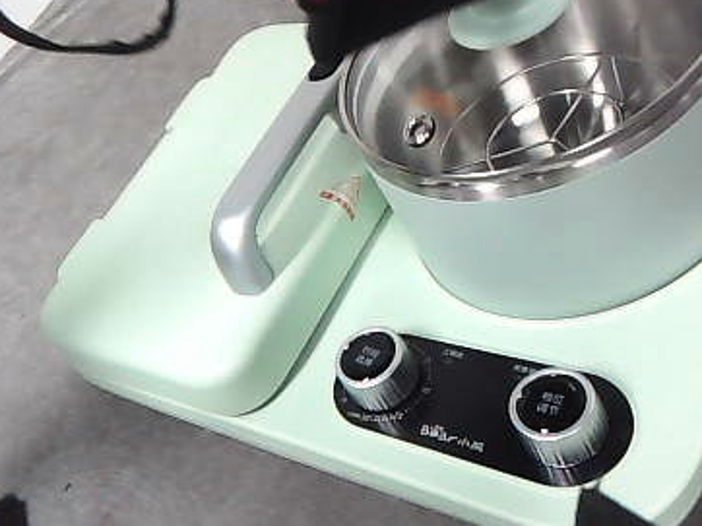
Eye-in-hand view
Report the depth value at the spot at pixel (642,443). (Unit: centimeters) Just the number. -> 33.0
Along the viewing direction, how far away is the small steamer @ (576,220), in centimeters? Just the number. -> 33.3
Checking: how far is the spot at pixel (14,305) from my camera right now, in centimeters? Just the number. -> 66.2
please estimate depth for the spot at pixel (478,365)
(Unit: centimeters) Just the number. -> 38.1
